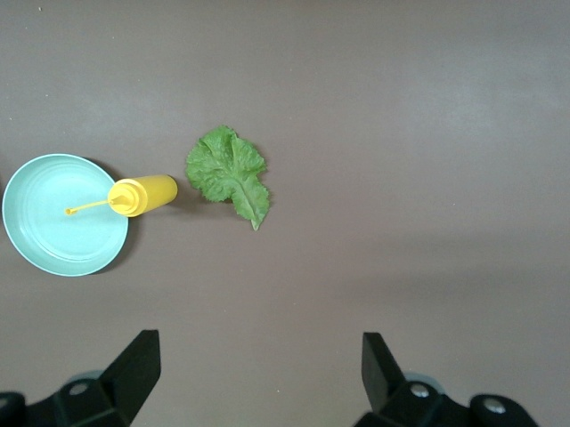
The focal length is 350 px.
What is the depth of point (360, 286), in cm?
58.7
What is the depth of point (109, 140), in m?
0.548
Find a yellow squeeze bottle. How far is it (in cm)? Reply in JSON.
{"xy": [147, 195], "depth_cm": 43.1}
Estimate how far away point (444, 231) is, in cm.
57.2
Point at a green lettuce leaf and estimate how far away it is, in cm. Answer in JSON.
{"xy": [230, 173], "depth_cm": 54.6}
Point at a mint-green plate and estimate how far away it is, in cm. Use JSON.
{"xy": [53, 231], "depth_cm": 56.7}
